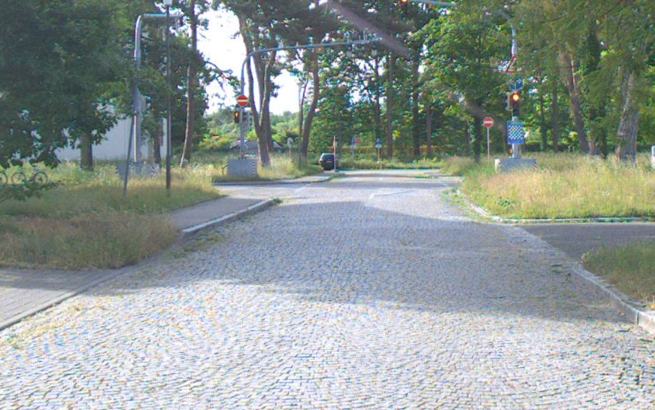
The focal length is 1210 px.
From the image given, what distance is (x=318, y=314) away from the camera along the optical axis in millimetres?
11441

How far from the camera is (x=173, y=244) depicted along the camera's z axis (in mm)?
20788

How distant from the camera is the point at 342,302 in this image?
1229 centimetres

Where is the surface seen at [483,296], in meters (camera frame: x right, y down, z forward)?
(1.65, 0.93, 12.80)

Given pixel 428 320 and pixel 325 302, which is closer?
pixel 428 320

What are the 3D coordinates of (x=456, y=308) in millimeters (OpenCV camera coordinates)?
(1246, 948, 11661)

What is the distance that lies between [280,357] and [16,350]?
95.9 inches

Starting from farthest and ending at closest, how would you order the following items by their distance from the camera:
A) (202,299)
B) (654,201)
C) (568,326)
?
(654,201) > (202,299) > (568,326)

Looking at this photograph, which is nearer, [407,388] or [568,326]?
[407,388]

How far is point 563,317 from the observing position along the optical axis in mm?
11468

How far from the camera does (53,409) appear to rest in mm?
7687

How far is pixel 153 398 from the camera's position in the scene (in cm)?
788

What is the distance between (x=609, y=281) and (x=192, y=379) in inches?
263

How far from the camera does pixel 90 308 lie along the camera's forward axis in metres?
13.0

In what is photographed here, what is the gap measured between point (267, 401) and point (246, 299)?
5.23m

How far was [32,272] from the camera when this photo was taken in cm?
1700

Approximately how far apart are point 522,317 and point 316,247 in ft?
26.6

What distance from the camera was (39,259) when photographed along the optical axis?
1778 cm

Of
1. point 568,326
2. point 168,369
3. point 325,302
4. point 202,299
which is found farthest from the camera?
point 202,299

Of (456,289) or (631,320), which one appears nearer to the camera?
(631,320)

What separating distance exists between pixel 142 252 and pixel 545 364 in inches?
418

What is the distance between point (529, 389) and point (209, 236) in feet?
52.7

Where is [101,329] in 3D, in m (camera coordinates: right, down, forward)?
(-2.03, 1.06, 11.18)
